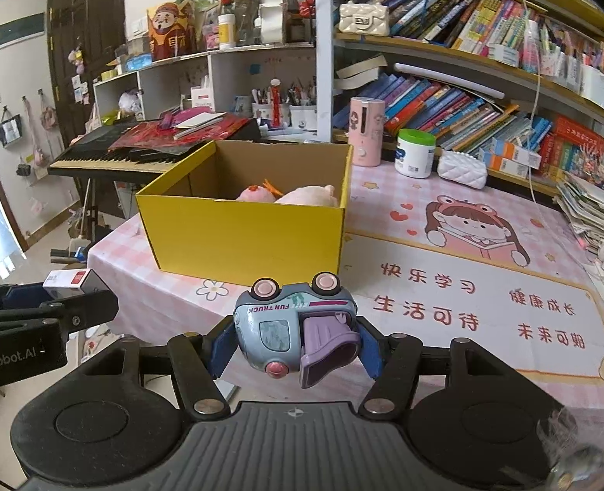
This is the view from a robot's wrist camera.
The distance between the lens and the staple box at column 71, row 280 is 13.0 cm.
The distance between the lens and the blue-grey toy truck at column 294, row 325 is 11.3 cm.
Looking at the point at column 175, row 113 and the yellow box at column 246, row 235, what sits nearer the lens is the yellow box at column 246, row 235.
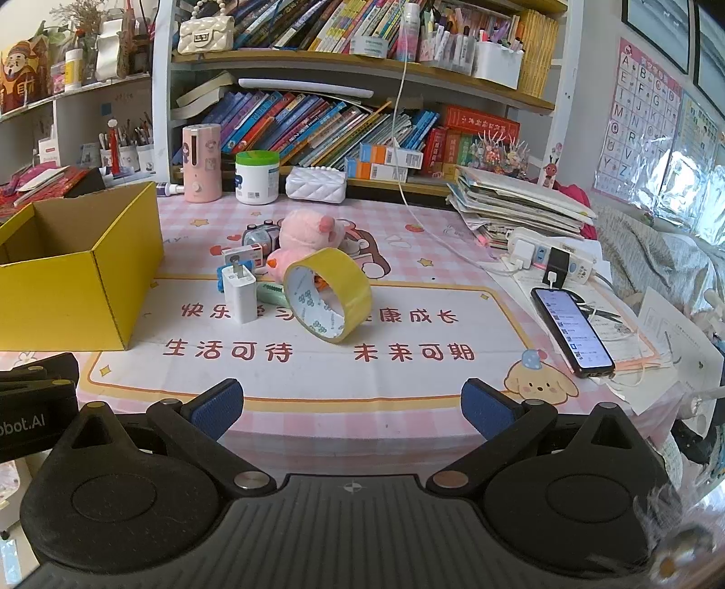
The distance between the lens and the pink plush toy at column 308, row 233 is 43.3 cm.
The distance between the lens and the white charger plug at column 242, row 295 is 33.7 cm.
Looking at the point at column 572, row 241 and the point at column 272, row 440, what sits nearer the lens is the point at column 272, row 440.
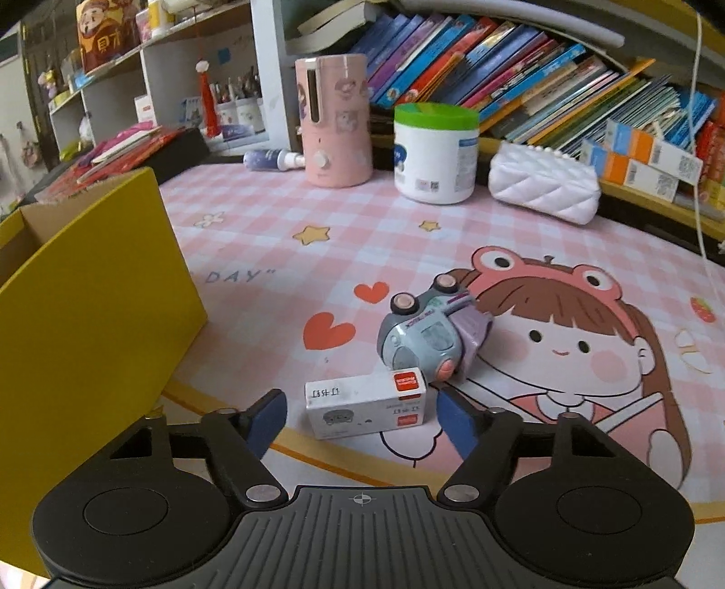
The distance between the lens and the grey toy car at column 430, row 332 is 16.1 cm.
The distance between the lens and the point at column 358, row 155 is 36.5 cm.
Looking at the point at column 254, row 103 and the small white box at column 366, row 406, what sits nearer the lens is the small white box at column 366, row 406.
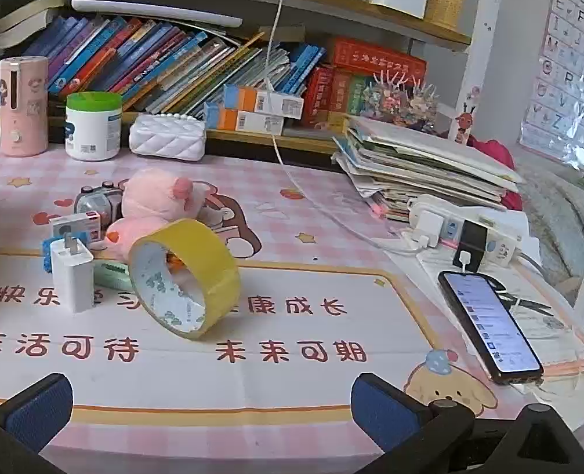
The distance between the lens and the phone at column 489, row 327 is 42.4 cm.
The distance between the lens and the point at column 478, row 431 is 8.1 cm.
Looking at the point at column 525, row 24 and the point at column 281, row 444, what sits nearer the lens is the point at column 281, row 444.
